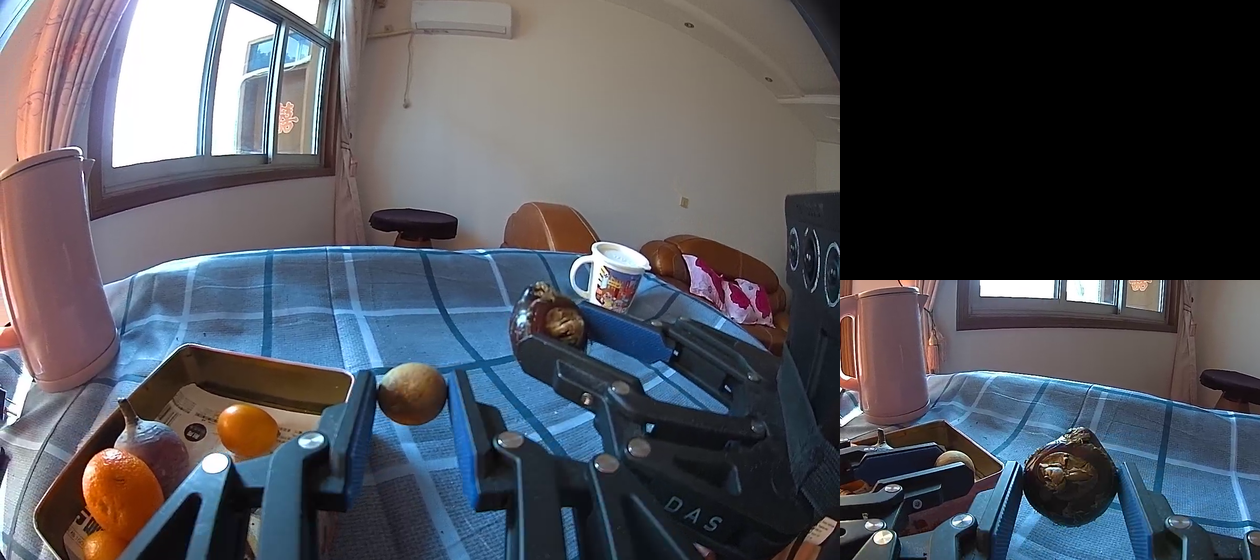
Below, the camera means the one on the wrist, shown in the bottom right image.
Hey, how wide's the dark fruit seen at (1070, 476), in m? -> I'd estimate 0.041 m.
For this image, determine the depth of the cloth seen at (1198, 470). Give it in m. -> Maybe 0.318 m.
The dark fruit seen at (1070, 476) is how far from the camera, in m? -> I'd estimate 0.108 m.
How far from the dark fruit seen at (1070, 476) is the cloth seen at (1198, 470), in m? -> It's about 0.276 m.
